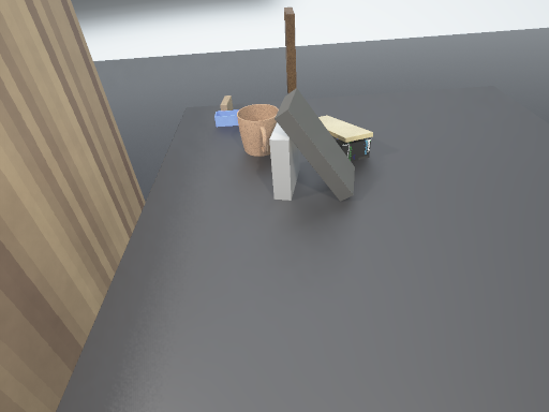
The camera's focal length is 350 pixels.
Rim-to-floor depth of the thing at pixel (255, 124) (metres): 0.086 metres
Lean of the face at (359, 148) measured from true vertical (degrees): 0°
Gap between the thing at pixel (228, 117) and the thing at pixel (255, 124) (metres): 0.097 metres
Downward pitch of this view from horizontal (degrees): 38°
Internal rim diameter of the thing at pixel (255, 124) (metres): 0.089 metres
